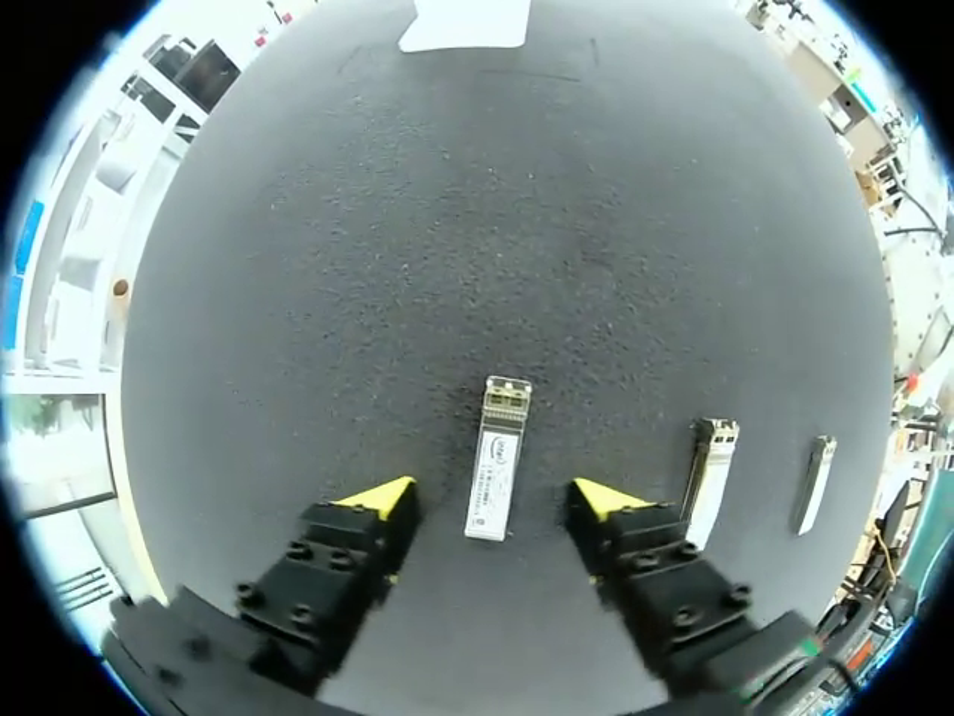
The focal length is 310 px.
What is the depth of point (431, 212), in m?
0.108
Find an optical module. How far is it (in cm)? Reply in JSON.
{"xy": [495, 478], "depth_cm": 9.7}
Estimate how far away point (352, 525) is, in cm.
6.9
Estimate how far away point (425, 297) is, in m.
0.106
